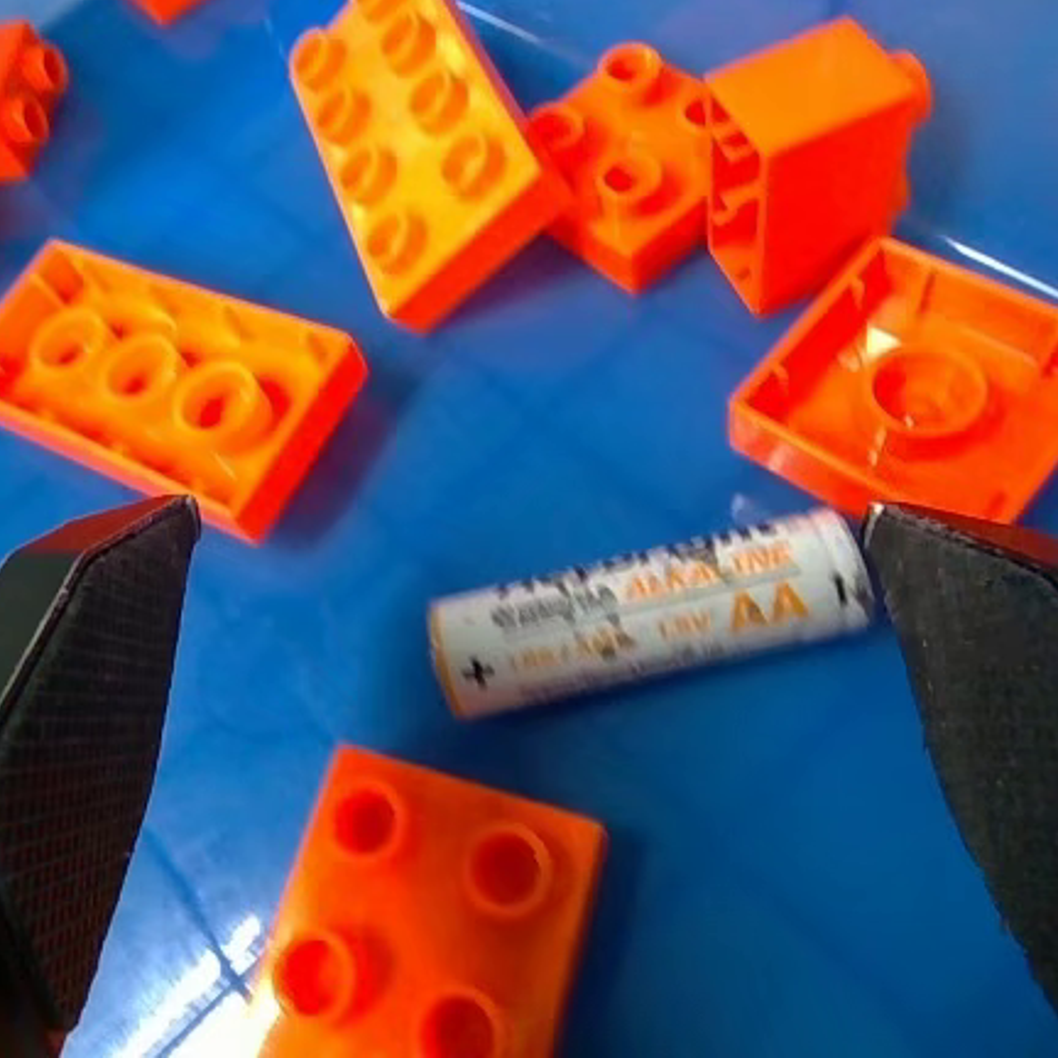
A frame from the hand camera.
the orange brick at (442, 189) est. width:
30 millimetres.
